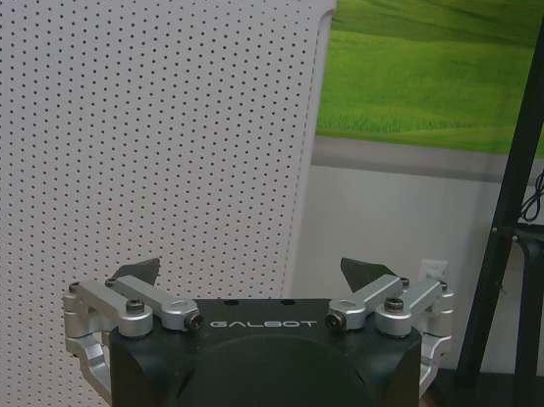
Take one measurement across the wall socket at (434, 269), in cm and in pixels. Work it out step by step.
True size ≈ 9.1 cm
Endpoints: (419, 269), (448, 270)
Apparent size = sqrt((448 - 419)^2 + (270 - 269)^2) = 29 px
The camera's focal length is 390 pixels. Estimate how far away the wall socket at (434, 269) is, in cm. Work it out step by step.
Depth = focal length * true size / apparent size = 390 * 9.1 / 29 = 122.4 cm
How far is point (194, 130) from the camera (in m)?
0.596
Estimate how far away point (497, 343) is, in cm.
125.7
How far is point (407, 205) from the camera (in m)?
1.152
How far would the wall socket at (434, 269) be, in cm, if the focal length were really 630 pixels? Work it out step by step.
Depth = focal length * true size / apparent size = 630 * 9.1 / 29 = 197.7 cm
